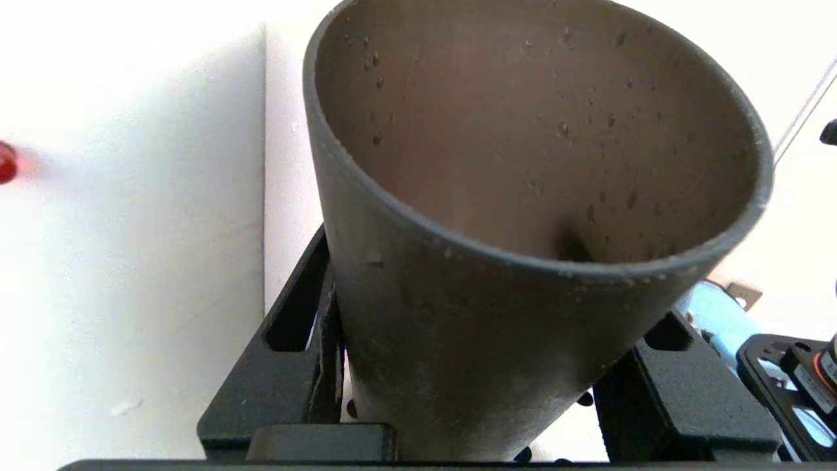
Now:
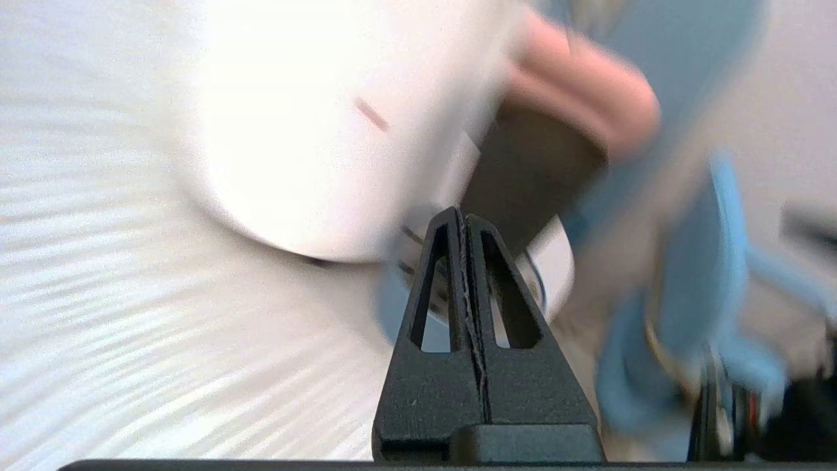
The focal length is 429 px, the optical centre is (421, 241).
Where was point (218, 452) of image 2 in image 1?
out of view
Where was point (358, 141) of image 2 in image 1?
[82, 261]
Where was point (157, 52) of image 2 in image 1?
out of view
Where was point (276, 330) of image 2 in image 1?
out of view
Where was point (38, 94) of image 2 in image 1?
out of view
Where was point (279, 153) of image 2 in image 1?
out of view
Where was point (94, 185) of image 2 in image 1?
out of view
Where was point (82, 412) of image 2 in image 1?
out of view
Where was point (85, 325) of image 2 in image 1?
out of view
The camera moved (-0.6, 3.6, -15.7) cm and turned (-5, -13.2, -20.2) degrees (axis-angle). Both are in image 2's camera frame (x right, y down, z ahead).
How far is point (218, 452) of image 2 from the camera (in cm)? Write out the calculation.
Same point in image 1: out of view, so can't triangulate
Depth ≈ 22.0 cm
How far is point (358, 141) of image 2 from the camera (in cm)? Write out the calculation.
Same point in image 1: (82, 261)
Lens distortion: small
Without the rotation = (82, 261) rotated by (5, 13.2, 20.2) degrees = (234, 136)
Parallax in x = 234 - 358 = -124 px
Pixels from centre = 234 - 421 = -187 px
Depth = (focal length × move right - pixels from centre × move ahead) / parallax = (429 × (-0.6) - (-187) × (-15.7)) / (-124) = (-257.4 - 2935.9) / (-124) = -3193.3 / (-124) = 25.8 cm
